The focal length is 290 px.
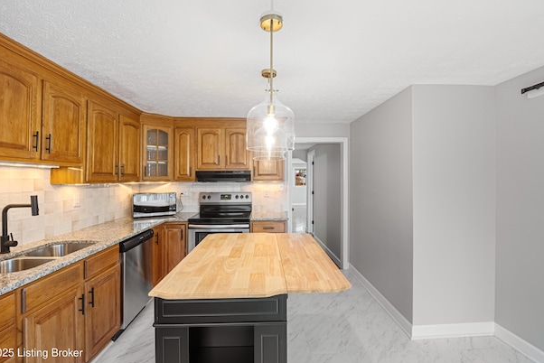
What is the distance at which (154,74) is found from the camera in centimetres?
235

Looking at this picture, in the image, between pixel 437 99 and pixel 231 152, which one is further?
pixel 231 152

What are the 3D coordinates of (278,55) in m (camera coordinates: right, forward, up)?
(0.05, 1.99, 0.88)

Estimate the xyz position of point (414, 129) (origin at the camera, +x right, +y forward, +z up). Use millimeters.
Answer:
(1306, 2625, 477)

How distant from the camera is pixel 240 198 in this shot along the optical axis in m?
4.28

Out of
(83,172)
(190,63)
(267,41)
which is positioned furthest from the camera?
(83,172)

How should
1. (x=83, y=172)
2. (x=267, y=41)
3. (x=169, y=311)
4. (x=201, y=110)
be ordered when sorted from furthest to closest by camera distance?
(x=201, y=110) → (x=83, y=172) → (x=267, y=41) → (x=169, y=311)

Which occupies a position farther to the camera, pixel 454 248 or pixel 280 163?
pixel 280 163

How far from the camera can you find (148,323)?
2855 mm

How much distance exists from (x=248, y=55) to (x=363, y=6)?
84 cm

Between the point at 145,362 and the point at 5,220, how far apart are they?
145cm

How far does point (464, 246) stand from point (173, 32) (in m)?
2.94

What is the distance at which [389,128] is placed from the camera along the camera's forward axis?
3079 millimetres

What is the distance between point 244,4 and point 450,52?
148cm

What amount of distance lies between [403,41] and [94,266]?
2686 millimetres

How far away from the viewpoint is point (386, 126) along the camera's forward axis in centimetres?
316

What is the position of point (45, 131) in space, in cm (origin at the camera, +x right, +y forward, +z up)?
(-164, 205, 36)

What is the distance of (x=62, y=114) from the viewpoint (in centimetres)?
225

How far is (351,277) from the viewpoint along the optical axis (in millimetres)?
4212

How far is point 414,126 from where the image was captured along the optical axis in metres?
2.62

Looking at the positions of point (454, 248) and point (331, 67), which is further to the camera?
point (454, 248)

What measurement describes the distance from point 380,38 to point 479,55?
32.8 inches

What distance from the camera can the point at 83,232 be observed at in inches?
107
